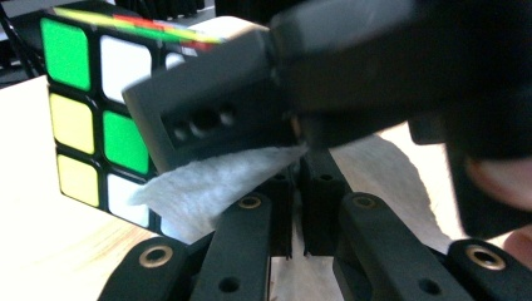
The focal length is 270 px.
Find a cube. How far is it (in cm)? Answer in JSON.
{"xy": [80, 118], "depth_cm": 6.7}
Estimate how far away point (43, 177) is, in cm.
21.6
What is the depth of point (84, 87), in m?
0.06
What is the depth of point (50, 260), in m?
0.17
